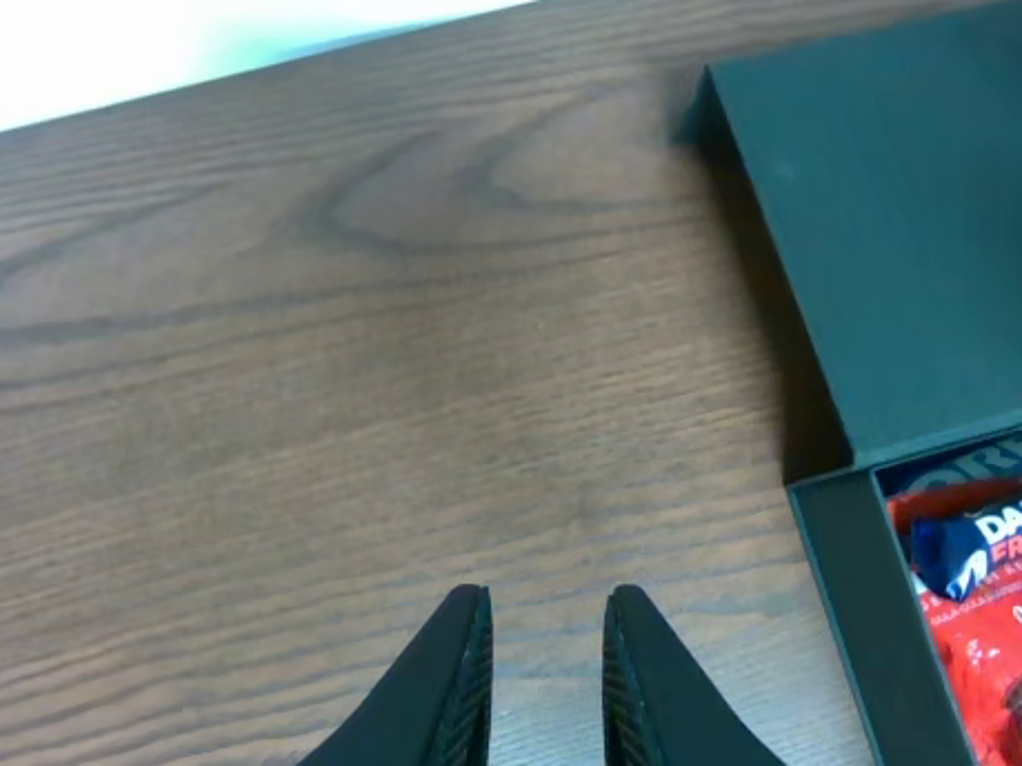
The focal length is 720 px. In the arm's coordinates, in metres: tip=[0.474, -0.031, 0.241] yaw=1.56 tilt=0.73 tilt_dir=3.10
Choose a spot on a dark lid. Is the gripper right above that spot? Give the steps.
Dark lid: pixel (998, 192)
Going straight down, the gripper lands at: (524, 586)
Error right in the picture ≈ 0.191 m
Error up in the picture ≈ 0.158 m
Picture right, in the arm's axes = (cos(yaw), sin(yaw)) = (cos(1.56), sin(1.56)) = (0.011, 1.000)
Picture up, in the arm's axes = (-sin(yaw), cos(yaw)) = (-1.000, 0.011)
Move = error right × picture right + error up × picture up = 0.191 × (0.011, 1.000) + 0.158 × (-1.000, 0.011) = (-0.156, 0.193) m
Goal = tip + move = (0.474, -0.031) + (-0.156, 0.193) = (0.318, 0.162) m
Length of the move = √((-0.156)² + 0.193²) = 0.248 m
Lined up (within 0.02 m)? 0.248 ≥ 0.02, so no
